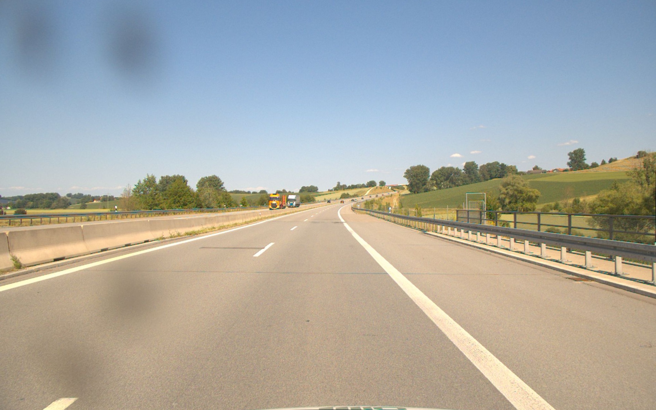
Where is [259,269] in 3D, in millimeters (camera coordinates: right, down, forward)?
(-1781, 1547, 13264)

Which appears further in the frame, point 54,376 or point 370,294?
point 370,294

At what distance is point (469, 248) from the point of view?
2004 centimetres

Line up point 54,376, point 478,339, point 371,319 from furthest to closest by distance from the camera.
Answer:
point 371,319 > point 478,339 > point 54,376

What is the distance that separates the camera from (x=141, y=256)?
16237 millimetres

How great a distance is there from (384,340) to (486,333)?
4.20ft

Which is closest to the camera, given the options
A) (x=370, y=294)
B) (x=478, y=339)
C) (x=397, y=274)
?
(x=478, y=339)

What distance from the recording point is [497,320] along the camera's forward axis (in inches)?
295

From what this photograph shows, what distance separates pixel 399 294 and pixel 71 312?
5.20 meters

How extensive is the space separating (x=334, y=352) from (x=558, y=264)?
9675 millimetres

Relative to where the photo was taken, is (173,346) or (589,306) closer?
(173,346)

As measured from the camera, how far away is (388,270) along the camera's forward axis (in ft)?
42.9

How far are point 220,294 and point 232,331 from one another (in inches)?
109

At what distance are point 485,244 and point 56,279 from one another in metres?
14.9

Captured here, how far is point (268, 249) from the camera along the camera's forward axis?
19113 millimetres

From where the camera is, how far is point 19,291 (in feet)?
31.5

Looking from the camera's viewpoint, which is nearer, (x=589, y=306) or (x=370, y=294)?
(x=589, y=306)

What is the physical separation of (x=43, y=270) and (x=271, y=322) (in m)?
7.76

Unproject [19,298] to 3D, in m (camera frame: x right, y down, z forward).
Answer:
(-5.09, 1.49, 8.97)

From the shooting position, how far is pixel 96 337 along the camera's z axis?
6358mm

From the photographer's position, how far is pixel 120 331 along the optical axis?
21.9ft

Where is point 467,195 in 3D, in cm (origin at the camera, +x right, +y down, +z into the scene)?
(740, -35, 3050)

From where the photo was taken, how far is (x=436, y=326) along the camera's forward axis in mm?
7008
